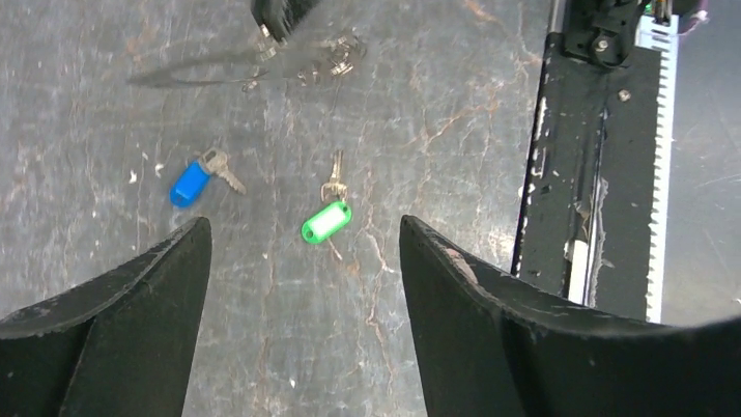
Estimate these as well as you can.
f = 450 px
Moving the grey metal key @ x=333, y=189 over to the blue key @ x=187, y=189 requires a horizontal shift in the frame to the left.
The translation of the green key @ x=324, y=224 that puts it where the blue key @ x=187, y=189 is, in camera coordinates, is 4.8 inches left, 1.2 inches up and 0.0 inches forward.
